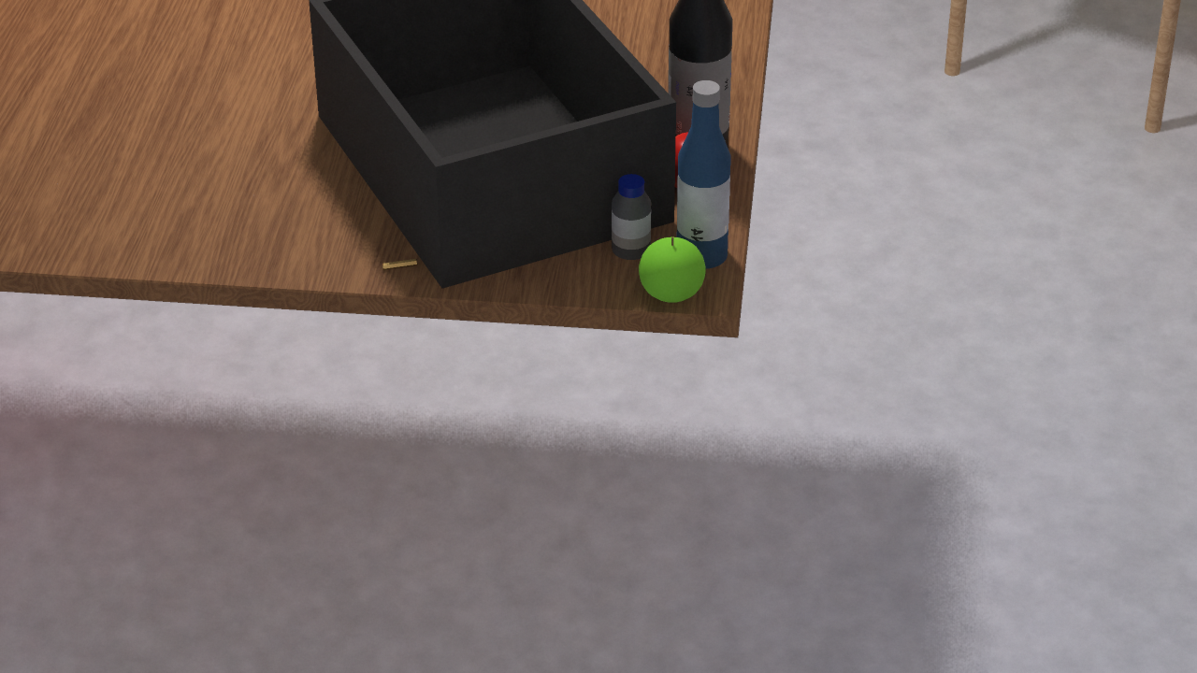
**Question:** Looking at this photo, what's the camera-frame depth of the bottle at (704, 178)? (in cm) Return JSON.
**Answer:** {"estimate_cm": 293}

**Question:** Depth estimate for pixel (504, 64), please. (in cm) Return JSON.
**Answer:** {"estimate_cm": 334}

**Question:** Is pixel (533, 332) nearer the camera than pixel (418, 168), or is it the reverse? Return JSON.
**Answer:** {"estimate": "pixel (418, 168)"}

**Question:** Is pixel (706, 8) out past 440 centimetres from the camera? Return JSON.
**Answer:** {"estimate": false}

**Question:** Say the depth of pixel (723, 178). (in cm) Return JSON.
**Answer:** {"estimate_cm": 294}

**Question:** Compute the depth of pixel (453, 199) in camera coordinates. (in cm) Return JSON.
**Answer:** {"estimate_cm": 292}

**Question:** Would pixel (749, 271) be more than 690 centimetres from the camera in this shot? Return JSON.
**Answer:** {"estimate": false}

